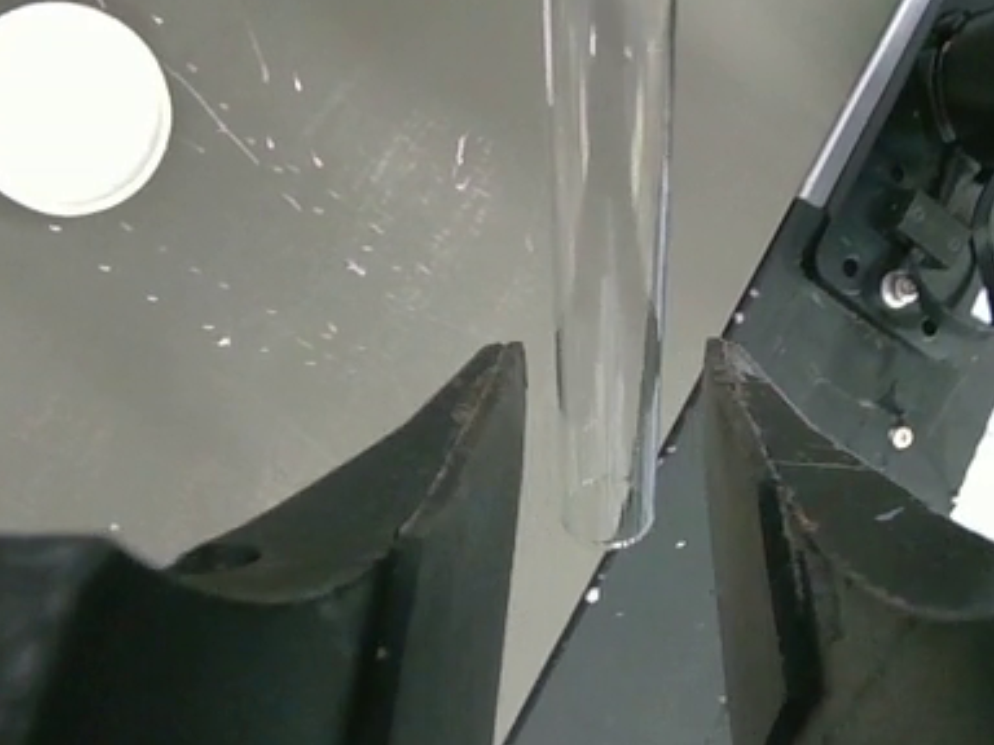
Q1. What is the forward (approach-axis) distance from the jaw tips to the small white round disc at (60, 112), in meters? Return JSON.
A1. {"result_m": 0.103}

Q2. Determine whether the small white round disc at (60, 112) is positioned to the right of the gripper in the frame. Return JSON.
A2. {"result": false}

